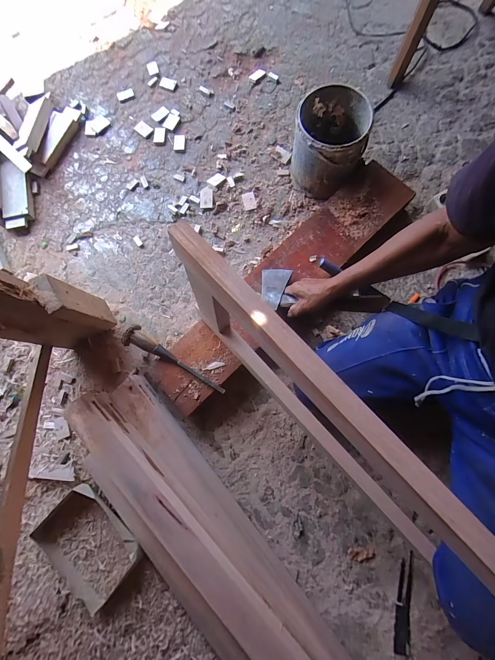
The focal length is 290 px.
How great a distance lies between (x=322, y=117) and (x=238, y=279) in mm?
680

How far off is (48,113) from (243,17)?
71.5 cm

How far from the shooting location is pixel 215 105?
0.914 meters

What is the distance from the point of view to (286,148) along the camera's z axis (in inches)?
34.76

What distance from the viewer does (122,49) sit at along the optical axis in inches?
37.80

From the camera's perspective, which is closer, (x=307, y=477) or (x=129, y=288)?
(x=307, y=477)

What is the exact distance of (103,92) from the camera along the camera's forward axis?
3.041 feet

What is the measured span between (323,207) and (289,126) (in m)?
0.336

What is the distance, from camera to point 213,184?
2.783 ft

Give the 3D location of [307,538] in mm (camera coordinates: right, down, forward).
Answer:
(141, 491, 671)

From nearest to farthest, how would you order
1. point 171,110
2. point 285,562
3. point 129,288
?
point 285,562 < point 129,288 < point 171,110

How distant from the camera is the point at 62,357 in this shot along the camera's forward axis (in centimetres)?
74.8

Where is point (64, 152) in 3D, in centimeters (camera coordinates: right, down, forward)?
(-56.7, -54.9, 88.4)

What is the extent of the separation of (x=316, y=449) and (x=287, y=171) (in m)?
0.796

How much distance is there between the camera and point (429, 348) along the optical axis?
0.491 meters

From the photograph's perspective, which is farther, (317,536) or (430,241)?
(317,536)

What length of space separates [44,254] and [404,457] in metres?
0.977

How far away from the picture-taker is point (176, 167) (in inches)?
34.22

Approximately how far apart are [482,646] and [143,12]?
1.844 meters

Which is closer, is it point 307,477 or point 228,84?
point 307,477

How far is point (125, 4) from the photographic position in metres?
0.985

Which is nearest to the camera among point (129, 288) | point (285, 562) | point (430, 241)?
point (430, 241)

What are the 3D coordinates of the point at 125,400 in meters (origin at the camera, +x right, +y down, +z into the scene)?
(-0.287, 0.166, 0.673)
